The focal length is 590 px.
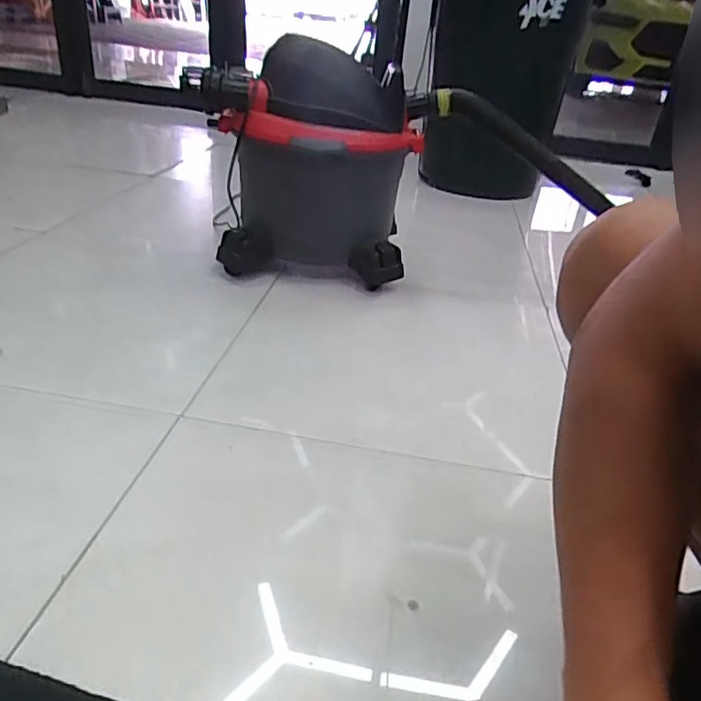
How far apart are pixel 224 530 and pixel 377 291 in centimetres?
71.6

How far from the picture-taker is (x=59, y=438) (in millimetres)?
781

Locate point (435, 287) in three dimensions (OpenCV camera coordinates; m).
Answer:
(0.194, -0.144, 1.351)

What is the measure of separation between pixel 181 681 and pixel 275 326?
665 mm

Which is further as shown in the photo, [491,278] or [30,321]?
[491,278]

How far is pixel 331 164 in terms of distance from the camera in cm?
116.8

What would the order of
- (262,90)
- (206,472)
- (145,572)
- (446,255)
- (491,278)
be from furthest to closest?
(446,255) → (491,278) → (262,90) → (206,472) → (145,572)

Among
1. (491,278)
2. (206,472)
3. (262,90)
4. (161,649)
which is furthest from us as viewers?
(491,278)

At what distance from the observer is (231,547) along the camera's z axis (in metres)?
0.656

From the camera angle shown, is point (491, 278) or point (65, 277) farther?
point (491, 278)

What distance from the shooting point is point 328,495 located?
757 mm

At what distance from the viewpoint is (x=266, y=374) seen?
0.983 meters

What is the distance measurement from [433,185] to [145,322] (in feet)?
4.578

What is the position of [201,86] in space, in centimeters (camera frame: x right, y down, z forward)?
(-30.2, -53.6, 119.5)

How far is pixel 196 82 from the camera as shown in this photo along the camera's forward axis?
1.194 metres

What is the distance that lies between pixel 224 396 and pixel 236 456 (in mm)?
150

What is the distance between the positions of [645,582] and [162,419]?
677mm

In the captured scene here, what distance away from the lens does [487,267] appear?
61.42 inches

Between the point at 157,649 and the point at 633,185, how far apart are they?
2684 mm

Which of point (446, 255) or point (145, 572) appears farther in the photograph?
point (446, 255)

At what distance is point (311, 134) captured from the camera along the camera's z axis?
1.109 metres

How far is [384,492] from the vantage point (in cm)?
77.4

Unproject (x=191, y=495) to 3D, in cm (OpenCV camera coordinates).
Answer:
(-19.4, 17.7, 71.7)
